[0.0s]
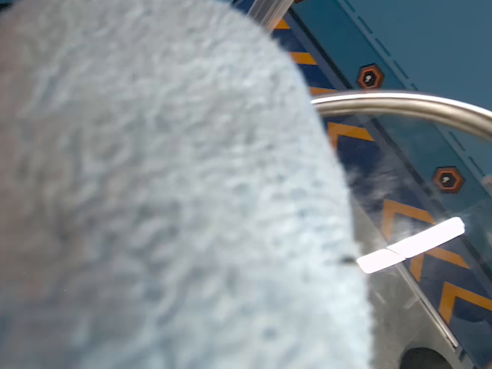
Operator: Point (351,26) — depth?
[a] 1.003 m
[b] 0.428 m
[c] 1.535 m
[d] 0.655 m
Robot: d
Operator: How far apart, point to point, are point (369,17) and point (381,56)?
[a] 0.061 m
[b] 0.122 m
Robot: a
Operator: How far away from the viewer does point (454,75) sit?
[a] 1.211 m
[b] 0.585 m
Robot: b
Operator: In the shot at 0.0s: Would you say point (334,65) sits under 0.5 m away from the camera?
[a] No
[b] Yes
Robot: a
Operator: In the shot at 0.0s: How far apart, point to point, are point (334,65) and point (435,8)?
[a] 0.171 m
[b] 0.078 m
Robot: a
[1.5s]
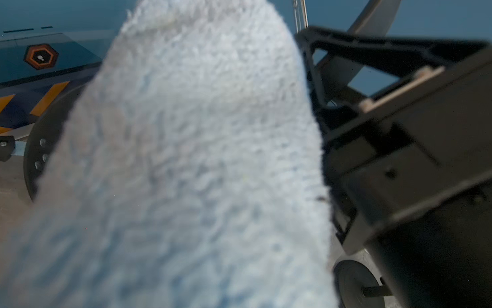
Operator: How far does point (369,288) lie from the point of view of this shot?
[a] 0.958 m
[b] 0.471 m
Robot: b
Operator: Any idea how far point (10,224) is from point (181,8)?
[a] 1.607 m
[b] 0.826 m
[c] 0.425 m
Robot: c
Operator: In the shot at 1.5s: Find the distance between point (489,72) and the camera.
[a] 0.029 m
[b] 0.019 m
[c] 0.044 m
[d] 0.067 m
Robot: d
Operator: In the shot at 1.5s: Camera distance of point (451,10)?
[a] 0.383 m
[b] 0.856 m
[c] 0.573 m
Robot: a
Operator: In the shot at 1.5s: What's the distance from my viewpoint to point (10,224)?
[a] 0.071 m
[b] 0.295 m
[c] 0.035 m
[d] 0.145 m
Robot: b
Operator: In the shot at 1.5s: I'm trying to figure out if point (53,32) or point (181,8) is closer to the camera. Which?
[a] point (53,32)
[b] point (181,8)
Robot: b
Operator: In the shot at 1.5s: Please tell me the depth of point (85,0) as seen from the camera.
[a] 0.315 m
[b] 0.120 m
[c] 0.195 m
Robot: a
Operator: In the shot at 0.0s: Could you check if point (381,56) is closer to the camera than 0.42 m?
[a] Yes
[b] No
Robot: b
